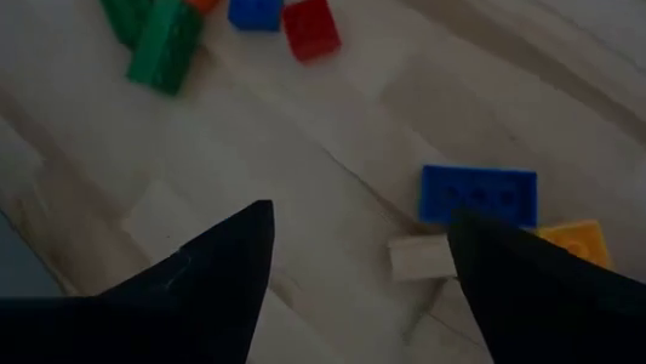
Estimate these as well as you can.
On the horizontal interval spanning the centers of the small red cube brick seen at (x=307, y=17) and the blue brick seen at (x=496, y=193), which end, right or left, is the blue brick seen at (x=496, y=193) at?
right
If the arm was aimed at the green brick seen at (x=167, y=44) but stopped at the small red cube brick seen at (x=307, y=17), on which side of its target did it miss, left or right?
right
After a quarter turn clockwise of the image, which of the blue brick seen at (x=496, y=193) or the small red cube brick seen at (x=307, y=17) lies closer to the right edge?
the small red cube brick
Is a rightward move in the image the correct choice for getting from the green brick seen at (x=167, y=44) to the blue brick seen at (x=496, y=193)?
yes
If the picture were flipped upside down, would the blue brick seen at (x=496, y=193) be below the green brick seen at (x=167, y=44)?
no
